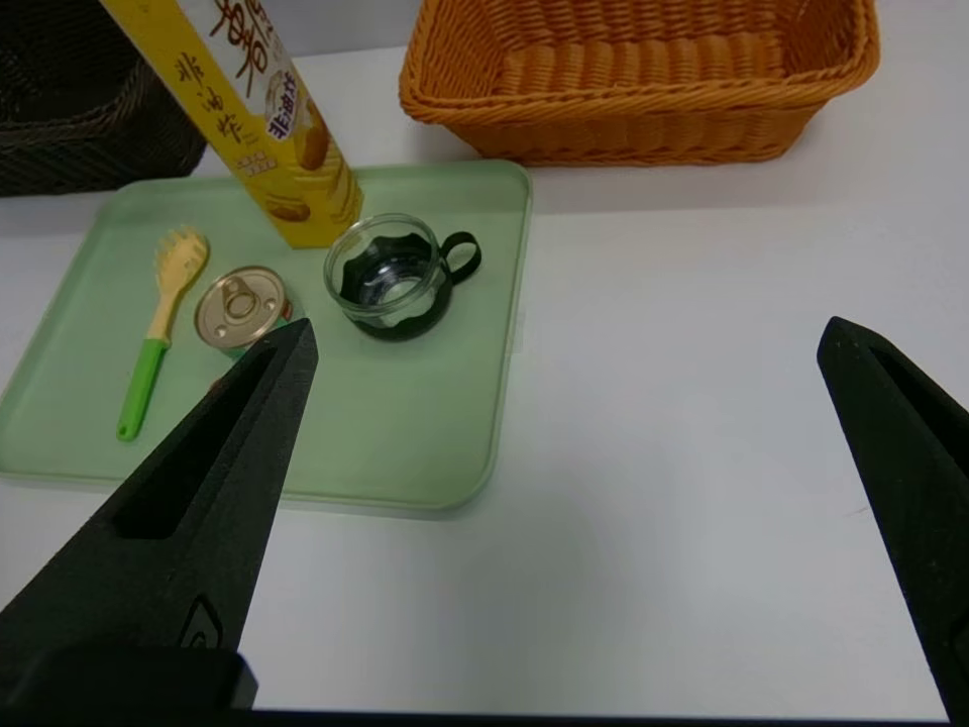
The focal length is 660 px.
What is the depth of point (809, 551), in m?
0.33
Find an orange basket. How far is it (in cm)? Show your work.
Pixel: (618, 112)
Endpoints: (400, 82), (863, 82)
Size in pixels = 863 - 400 = 463 px
Physical size ≈ 27.9 cm
Distance from the camera = focal length × physical size / size in pixels = 660 × 27.9 / 463 = 39.8 cm
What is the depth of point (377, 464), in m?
0.40
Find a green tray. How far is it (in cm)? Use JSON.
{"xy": [398, 435], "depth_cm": 40.7}
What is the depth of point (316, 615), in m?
0.36
